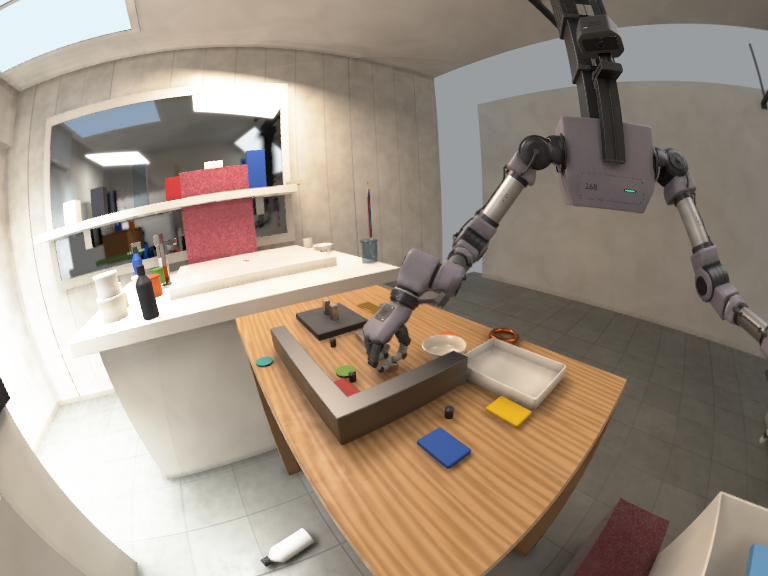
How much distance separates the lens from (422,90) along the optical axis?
257.5cm

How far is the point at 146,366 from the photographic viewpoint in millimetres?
887

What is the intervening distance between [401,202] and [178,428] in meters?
2.524

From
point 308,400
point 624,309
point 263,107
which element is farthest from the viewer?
point 624,309

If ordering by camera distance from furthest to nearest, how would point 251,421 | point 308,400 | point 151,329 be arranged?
point 251,421 > point 151,329 > point 308,400

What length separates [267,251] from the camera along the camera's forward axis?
72.36 inches

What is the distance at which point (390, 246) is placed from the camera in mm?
2779

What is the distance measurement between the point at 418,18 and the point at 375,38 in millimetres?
437

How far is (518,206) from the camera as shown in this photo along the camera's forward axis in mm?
3487

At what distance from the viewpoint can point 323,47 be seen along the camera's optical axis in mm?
1838

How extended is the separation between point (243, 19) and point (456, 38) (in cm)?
163.0

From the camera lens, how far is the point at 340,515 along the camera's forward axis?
28.6cm

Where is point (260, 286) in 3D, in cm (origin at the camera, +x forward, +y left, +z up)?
(118.8, 53.1, 0.6)

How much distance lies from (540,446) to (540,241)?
354.3cm

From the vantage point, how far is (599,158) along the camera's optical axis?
1.926ft

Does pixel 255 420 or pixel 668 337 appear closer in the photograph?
pixel 255 420

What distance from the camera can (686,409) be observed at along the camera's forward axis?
1.048 m

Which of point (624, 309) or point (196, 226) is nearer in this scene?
point (196, 226)

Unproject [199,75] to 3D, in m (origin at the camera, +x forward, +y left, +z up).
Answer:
(1.465, 1.365, 1.572)

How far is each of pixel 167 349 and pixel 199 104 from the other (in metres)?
1.741

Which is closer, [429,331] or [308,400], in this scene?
[308,400]

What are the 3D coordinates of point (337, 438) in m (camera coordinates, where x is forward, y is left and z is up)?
(0.417, 0.073, -0.237)

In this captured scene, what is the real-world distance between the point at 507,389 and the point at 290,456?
1.071 meters
